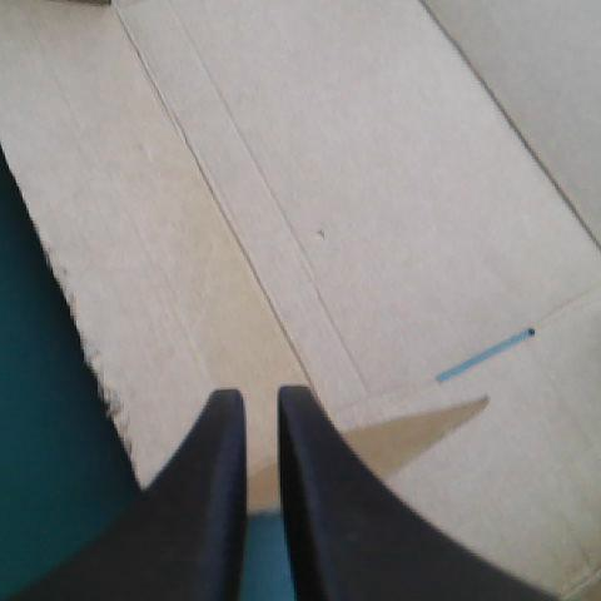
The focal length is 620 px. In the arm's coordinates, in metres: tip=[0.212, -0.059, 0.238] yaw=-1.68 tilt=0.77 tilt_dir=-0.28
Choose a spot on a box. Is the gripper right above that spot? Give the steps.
Box: pixel (361, 189)
Going straight down, the gripper lands at: (204, 486)
Error right in the picture ≈ 0.084 m
Error up in the picture ≈ 0.150 m
Picture right, in the arm's axes = (cos(yaw), sin(yaw)) = (cos(-1.68), sin(-1.68)) = (-0.109, -0.994)
Picture up, in the arm's axes = (-sin(yaw), cos(yaw)) = (0.994, -0.109)
Move = error right * picture right + error up * picture up = 0.084 * (-0.109, -0.994) + 0.150 * (0.994, -0.109) = (0.140, -0.100) m
Target = tip + move = (0.212, -0.059) + (0.140, -0.100) = (0.352, -0.159) m
Distance to move = sqrt(0.140^2 + (-0.100)^2) = 0.172 m
Lined up (within 0.02 m)? 0.172 >= 0.02, so no
